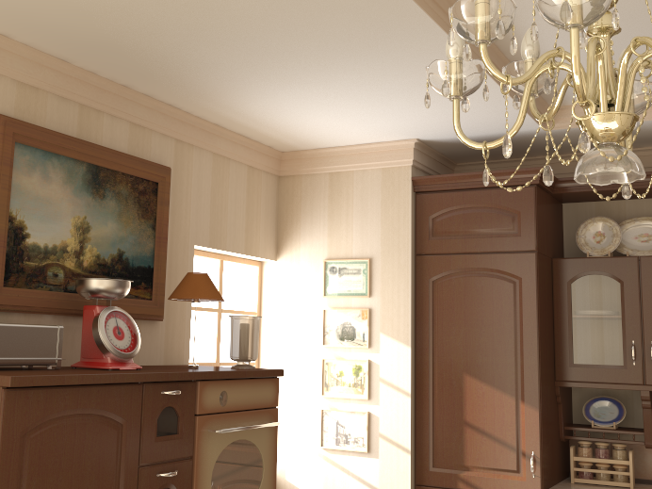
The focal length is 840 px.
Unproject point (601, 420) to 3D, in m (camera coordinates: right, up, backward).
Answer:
(1.34, -0.85, -4.20)

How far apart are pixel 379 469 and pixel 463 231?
4.07 feet

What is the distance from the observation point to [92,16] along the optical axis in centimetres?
267

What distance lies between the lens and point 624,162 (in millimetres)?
1215

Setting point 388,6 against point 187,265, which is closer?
point 388,6

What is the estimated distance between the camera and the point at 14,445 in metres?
2.31

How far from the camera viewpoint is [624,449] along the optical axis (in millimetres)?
4110

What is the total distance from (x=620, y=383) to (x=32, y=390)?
278 cm

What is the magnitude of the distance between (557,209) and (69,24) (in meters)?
2.72

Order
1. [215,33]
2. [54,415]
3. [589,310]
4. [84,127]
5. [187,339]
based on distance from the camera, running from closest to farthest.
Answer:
[54,415] → [215,33] → [84,127] → [187,339] → [589,310]

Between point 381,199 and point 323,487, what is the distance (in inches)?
58.8

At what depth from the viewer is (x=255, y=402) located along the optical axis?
3.43m

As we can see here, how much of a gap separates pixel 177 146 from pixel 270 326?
1.22 meters

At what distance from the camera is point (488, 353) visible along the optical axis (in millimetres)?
4041

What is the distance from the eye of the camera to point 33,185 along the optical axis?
299 centimetres

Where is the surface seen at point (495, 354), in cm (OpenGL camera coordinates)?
(80, -52, -403)

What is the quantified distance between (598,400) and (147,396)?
95.7 inches

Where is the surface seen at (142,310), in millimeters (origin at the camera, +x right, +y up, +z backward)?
(-770, -277, -3491)

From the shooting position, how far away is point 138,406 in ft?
9.14

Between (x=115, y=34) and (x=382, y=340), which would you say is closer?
(x=115, y=34)

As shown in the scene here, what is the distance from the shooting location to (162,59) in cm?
309

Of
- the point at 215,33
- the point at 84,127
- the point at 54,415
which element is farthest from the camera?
the point at 84,127

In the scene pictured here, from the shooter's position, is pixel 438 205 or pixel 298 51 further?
pixel 438 205
